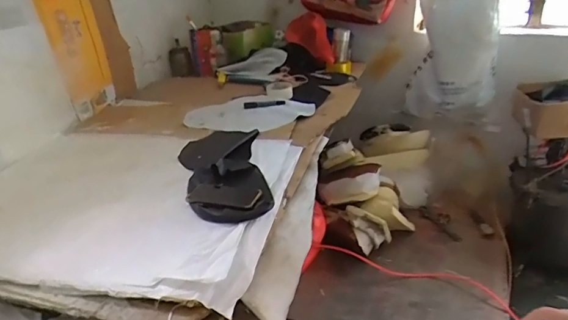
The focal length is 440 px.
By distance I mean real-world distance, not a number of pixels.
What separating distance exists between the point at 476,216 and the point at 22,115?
5.986 feet

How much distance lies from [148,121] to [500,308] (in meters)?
1.41

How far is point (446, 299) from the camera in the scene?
1618mm

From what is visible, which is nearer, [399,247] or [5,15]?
[5,15]

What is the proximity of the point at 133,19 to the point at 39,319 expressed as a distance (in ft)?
3.98

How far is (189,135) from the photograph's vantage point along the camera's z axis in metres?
1.31

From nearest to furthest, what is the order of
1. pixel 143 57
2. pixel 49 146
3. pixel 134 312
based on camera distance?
1. pixel 134 312
2. pixel 49 146
3. pixel 143 57

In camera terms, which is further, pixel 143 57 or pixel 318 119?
pixel 143 57

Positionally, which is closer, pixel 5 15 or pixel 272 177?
pixel 272 177

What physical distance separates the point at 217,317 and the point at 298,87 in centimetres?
97.2

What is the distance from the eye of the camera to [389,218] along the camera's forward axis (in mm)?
1832

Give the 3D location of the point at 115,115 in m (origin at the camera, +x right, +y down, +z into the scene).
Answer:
(-0.555, -0.145, 1.436)

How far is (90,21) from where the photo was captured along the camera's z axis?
142.6cm

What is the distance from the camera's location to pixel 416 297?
162.7 cm

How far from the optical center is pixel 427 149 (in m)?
2.05

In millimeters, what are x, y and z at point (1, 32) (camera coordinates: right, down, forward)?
(-757, -343, 1172)

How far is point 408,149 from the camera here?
2035 mm

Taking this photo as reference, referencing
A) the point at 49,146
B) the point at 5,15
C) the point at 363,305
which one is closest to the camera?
the point at 5,15

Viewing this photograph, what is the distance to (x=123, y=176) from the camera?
3.646 ft

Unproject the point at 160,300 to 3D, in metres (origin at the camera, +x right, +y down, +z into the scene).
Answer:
(-0.214, 0.243, 0.758)

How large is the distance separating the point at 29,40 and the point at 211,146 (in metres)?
0.60

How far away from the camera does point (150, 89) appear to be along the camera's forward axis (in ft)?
5.45

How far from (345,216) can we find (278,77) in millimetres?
621
